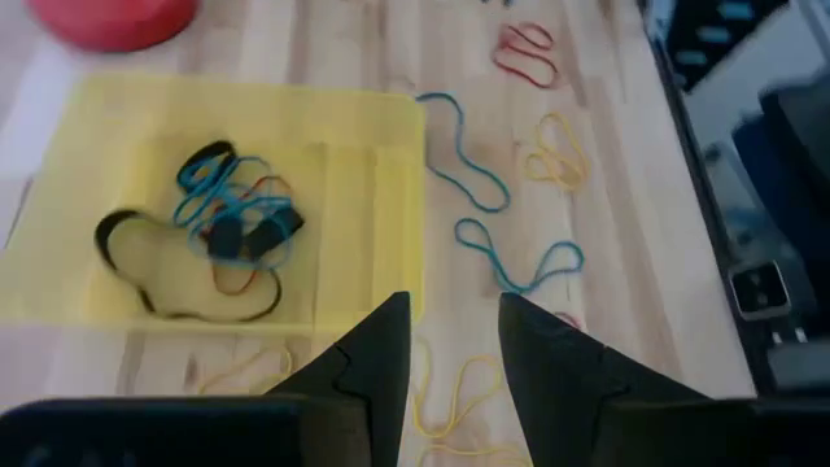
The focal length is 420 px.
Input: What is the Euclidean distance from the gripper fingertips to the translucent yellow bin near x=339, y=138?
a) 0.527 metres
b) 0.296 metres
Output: b
